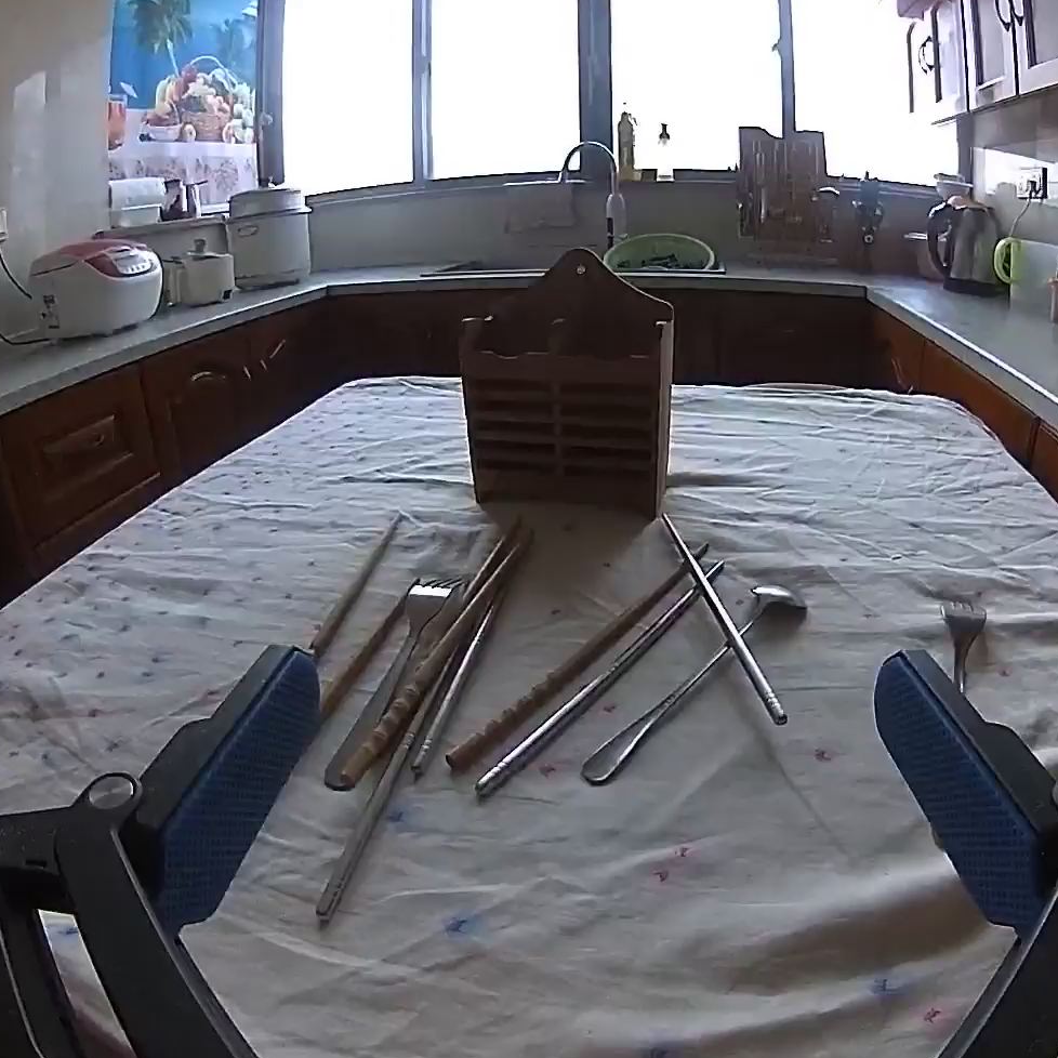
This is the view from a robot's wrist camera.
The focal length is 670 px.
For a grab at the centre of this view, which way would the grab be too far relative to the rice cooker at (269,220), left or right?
right
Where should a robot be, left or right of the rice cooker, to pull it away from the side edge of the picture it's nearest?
right
